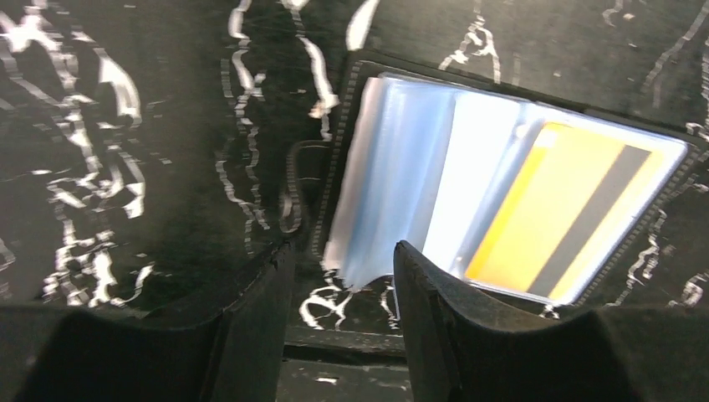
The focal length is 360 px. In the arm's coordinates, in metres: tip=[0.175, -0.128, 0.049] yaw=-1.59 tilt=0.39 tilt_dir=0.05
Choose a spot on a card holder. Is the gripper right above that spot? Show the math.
Card holder: at (456, 240)
Where the gripper would land: (344, 209)
Gap right in the picture: about 0.055 m
Gap up in the picture: about -0.013 m
Picture right, in the arm's axes = (cos(yaw), sin(yaw)) = (cos(-1.59), sin(-1.59)) = (-0.019, -1.000)
Picture up, in the arm's axes = (-sin(yaw), cos(yaw)) = (1.000, -0.019)
Move = gap right * picture right + gap up * picture up = 0.055 * (-0.019, -1.000) + (-0.013) * (1.000, -0.019) = (-0.014, -0.055) m
Goal = tip + move = (0.175, -0.128) + (-0.014, -0.055) = (0.161, -0.183) m
Distance to move = sqrt((-0.014)^2 + (-0.055)^2) = 0.057 m
Lined up (within 0.02 m)? 0.057 >= 0.02, so no
